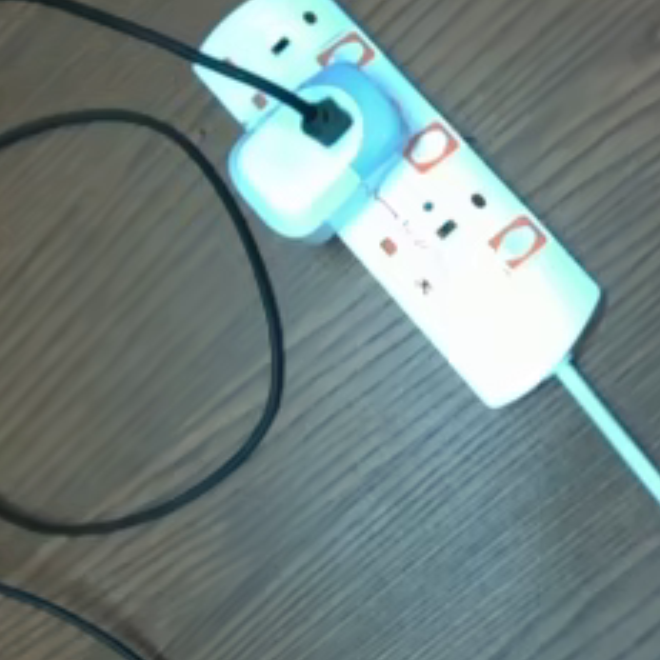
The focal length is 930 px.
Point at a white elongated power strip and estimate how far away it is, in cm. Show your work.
Location: (492, 290)
Edges: (472, 384), (588, 278)
Apparent span = √((588 − 472)² + (384 − 278)²) = 157 px
True span ≈ 6.3 cm
Depth = focal length × true span / apparent span = 930 × 6.3 / 157 = 37.3 cm
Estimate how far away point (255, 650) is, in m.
0.43
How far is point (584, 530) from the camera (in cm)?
39.2
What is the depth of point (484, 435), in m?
0.40
